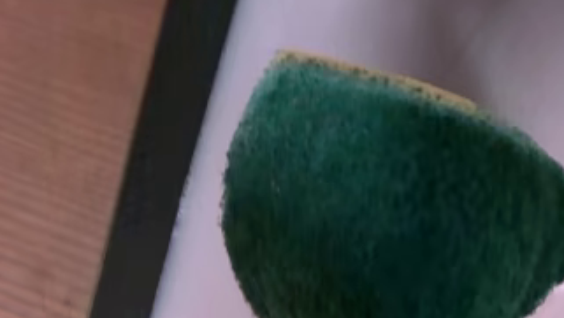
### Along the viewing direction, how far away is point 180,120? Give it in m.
0.214

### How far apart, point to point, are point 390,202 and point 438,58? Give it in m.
0.151

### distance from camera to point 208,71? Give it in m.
0.222

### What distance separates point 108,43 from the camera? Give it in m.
0.243

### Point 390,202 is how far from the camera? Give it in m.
0.072

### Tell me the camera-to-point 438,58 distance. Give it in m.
0.210

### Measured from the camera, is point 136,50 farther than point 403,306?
yes

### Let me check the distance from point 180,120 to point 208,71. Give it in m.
0.022

